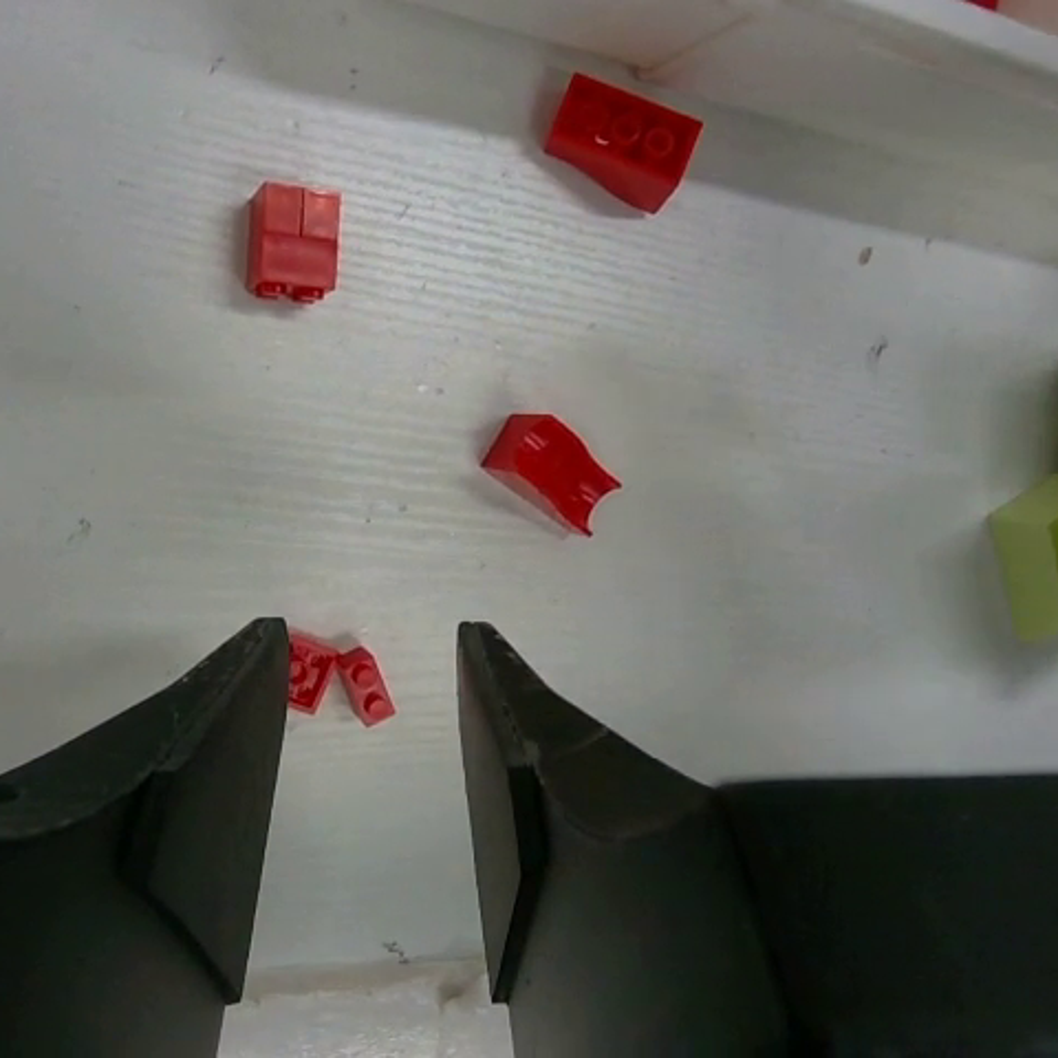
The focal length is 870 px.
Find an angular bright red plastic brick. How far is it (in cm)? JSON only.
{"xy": [629, 142], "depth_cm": 19.4}
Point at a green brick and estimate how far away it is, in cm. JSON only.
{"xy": [1021, 523], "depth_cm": 26.3}
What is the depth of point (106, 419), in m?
0.18
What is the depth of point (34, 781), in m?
0.08
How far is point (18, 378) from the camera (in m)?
0.17
